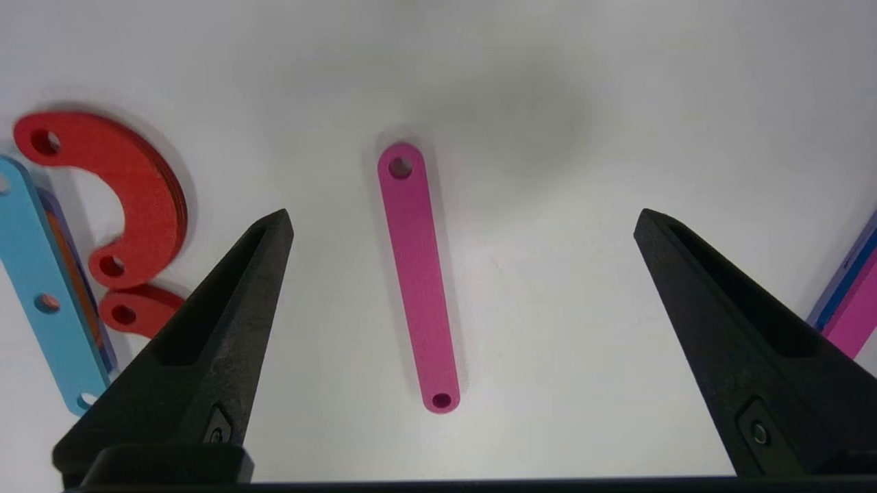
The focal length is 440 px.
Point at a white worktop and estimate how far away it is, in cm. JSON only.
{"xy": [582, 307], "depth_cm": 20.2}
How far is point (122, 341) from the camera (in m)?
0.198
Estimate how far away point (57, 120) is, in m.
0.155
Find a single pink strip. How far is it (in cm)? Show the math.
Location: (418, 274)
Edge pixels: (399, 281), (441, 274)
Span in the image = √((441 - 399)² + (281 - 274)²) = 43 px
True span ≈ 1.8 cm
Distance = focal length × true span / span in the image = 440 × 1.8 / 43 = 18.4 cm
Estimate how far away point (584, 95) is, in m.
0.166
